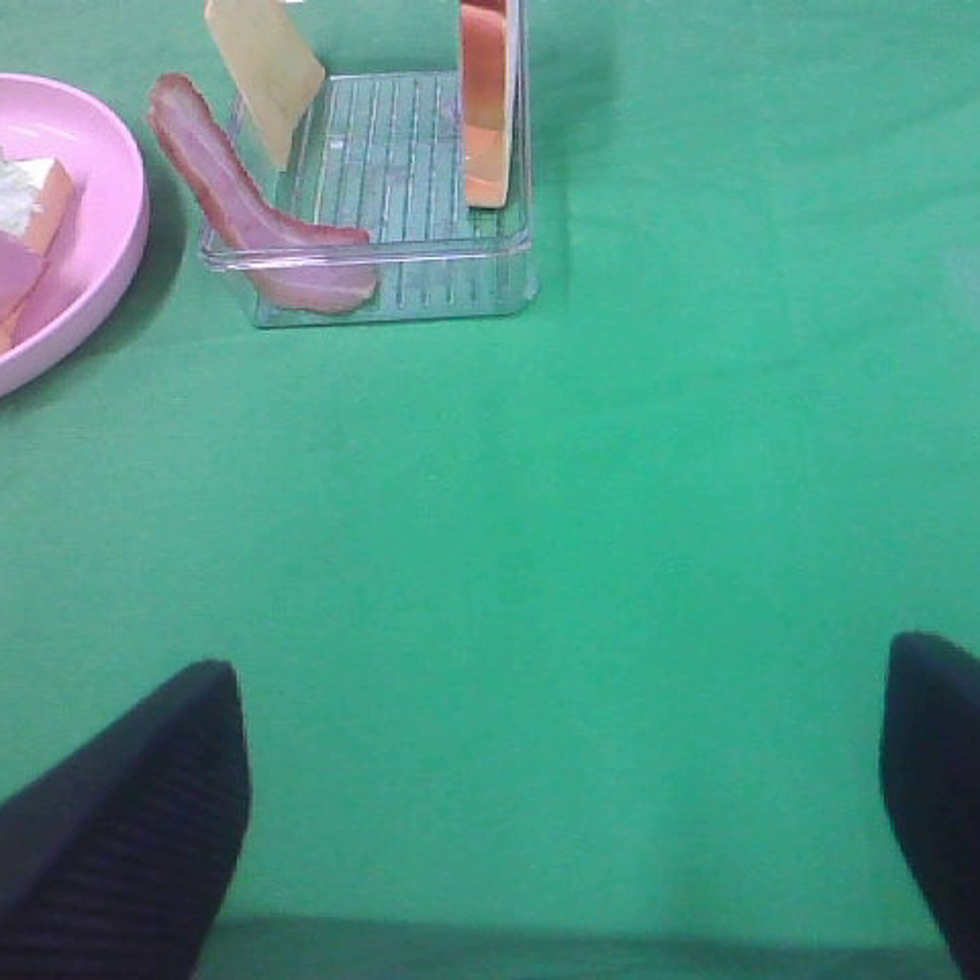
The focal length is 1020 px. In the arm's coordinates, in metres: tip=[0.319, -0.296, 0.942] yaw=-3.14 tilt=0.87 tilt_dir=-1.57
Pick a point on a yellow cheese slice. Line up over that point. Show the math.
Yellow cheese slice: pixel (276, 72)
Where the gripper would land: (527, 899)
Offset right in the image ≈ -0.118 m
Offset up in the image ≈ 0.356 m
Image right, in the arm's axes = (cos(yaw), sin(yaw)) = (cos(-3.14), sin(-3.14)) = (-1.000, -0.002)
Image up, in the arm's axes = (-sin(yaw), cos(yaw)) = (0.002, -1.000)
Move = offset right × image right + offset up × image up = -0.118 × (-1.000, -0.002) + 0.356 × (0.002, -1.000) = (0.119, -0.356) m
Goal = tip + move = (0.319, -0.296) + (0.119, -0.356) = (0.438, -0.652) m
Distance to move = √(0.119² + (-0.356)²) = 0.375 m
Lined up to begin with (within 0.02 m)? 0.375 ≥ 0.02, so no
